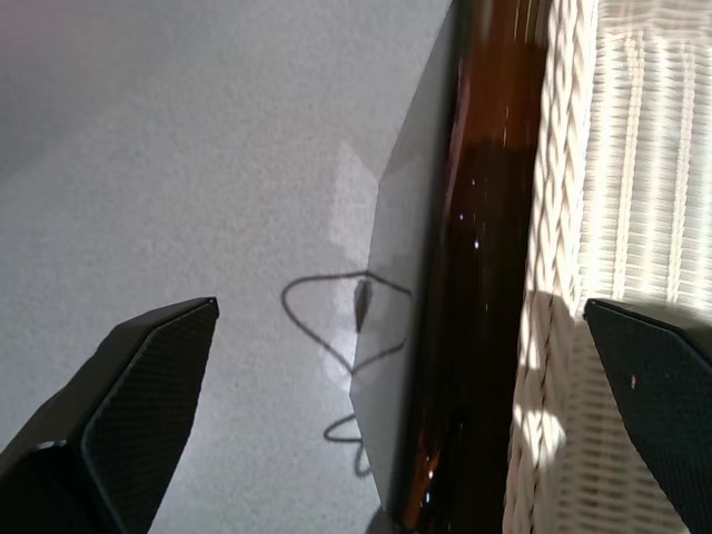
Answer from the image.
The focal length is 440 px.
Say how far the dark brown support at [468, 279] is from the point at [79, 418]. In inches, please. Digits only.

6.6

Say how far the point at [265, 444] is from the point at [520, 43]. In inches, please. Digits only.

21.3

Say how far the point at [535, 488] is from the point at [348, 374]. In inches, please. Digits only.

17.2

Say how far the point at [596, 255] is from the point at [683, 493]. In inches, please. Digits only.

6.0

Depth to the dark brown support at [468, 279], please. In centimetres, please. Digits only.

20.0

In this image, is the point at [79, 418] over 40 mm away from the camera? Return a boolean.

true

